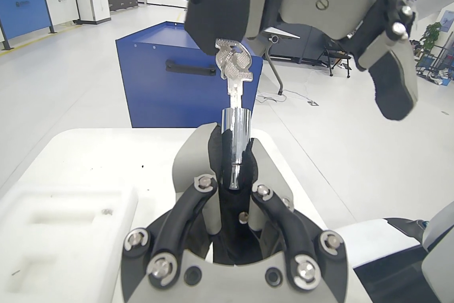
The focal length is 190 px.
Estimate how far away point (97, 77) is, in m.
2.291
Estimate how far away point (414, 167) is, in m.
1.745
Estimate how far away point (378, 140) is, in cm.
205.2
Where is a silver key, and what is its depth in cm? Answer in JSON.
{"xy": [234, 60], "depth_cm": 12.3}
